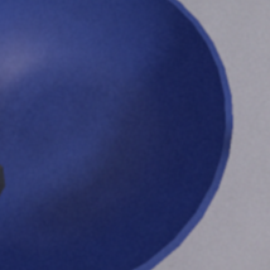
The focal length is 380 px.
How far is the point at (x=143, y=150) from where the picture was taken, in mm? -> I'd say 201 mm.
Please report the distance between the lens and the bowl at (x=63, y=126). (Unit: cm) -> 20.7 cm.
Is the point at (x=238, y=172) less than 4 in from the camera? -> No
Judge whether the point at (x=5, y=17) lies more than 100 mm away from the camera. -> Yes
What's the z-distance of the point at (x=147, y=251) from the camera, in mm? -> I'd say 154 mm.
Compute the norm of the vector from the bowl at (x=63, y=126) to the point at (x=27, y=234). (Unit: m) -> Roughly 0.057 m.
